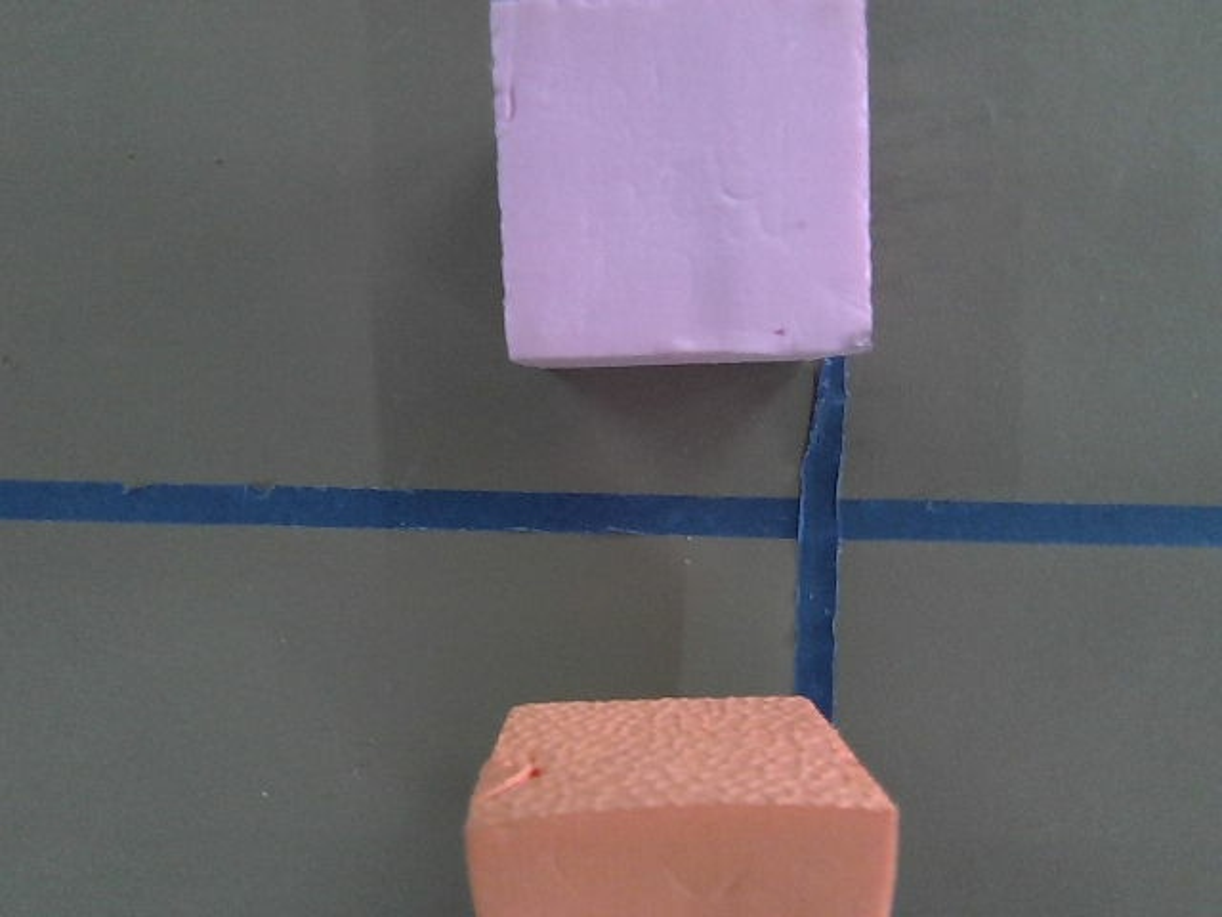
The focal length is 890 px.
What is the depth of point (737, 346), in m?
0.149
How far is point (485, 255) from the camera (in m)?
0.207
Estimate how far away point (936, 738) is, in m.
0.212
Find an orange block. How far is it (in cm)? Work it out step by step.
Location: (732, 807)
Edges: (470, 807), (894, 807)
Span in pixels = 894 - 470 = 424 px
True span ≈ 5.6 cm
Depth = focal length · true span / span in pixels = 890 · 5.6 / 424 = 11.8 cm
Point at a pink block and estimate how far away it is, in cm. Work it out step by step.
Location: (684, 138)
Edges: (501, 183), (867, 179)
Span in pixels = √((867 - 501)² + (183 - 179)²) = 366 px
True span ≈ 6.1 cm
Depth = focal length · true span / span in pixels = 890 · 6.1 / 366 = 14.8 cm
